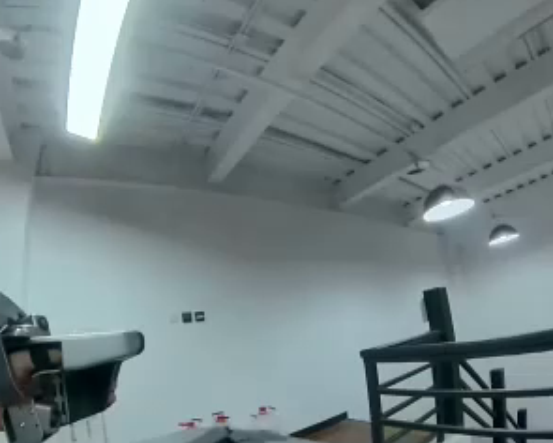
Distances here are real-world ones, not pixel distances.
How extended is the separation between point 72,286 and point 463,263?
6.371m

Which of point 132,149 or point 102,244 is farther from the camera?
point 132,149

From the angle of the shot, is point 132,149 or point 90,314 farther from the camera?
point 132,149

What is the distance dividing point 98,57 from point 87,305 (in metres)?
1.706

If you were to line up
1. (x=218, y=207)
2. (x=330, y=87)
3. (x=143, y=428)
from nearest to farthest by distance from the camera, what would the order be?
1. (x=143, y=428)
2. (x=330, y=87)
3. (x=218, y=207)

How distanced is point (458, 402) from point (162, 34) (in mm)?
3380

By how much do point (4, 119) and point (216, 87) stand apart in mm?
1576

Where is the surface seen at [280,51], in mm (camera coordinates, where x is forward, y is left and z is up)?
(1944, -54, 1197)

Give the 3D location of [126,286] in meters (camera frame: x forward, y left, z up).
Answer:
(2.045, 1.217, -0.493)

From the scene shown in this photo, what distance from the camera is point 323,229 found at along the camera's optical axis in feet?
11.620

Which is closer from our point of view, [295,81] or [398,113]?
[295,81]

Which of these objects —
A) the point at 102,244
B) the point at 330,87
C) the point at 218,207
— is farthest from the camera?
the point at 218,207

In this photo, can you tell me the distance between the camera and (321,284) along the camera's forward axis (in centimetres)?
320.2

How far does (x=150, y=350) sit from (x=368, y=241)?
3.166 m

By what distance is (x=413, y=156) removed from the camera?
2.699m

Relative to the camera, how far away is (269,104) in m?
2.067

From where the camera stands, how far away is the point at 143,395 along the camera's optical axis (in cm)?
175.2

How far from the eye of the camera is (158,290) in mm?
2185

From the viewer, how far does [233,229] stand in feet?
9.270

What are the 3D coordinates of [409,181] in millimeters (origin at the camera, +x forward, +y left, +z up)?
(4248, -1995, 649)

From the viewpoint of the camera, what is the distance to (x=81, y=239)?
1.979 meters

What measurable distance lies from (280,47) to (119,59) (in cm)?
110.5

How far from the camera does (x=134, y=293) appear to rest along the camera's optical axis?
2.055m
